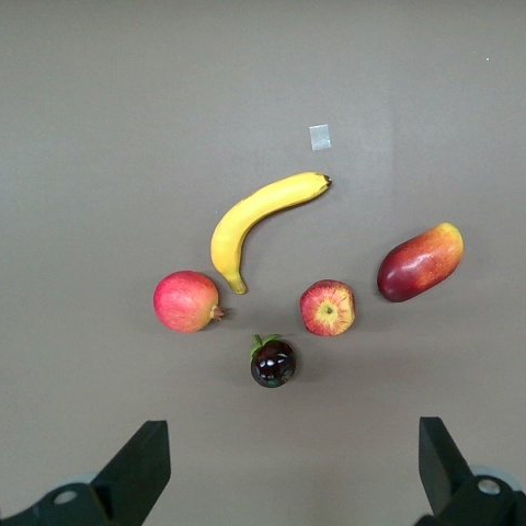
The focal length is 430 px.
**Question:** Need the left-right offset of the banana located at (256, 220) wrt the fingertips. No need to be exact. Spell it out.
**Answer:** left by seven centimetres

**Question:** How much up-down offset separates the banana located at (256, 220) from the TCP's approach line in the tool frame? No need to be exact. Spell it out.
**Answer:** up by nine centimetres

